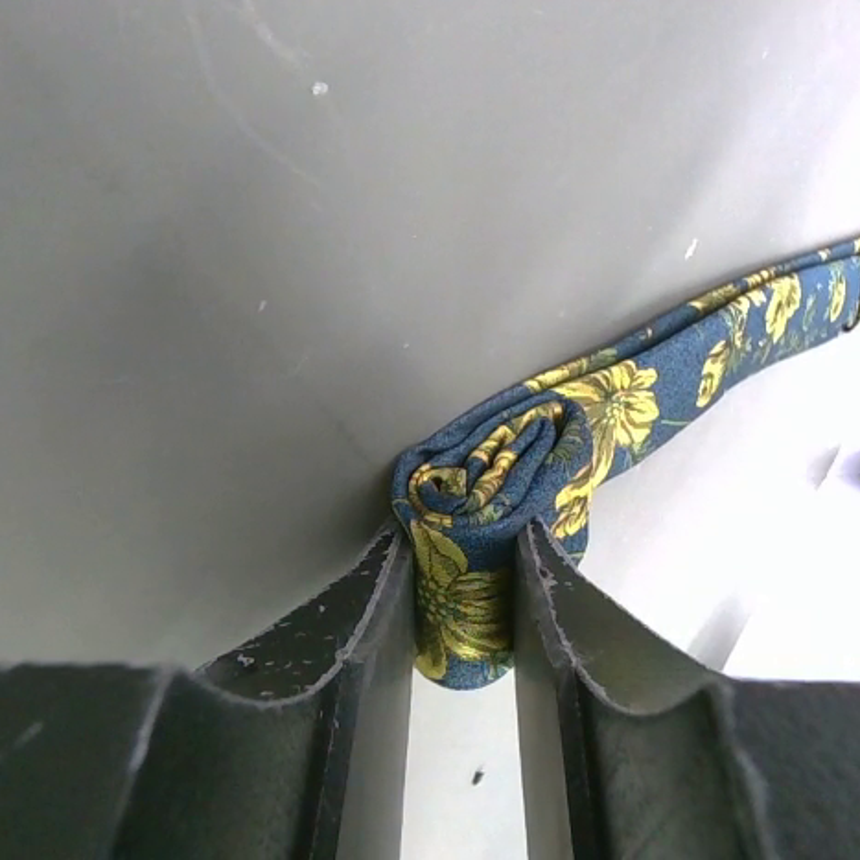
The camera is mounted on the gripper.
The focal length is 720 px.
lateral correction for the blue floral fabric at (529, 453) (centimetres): right: 1.3
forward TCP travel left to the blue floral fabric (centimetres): 1.0
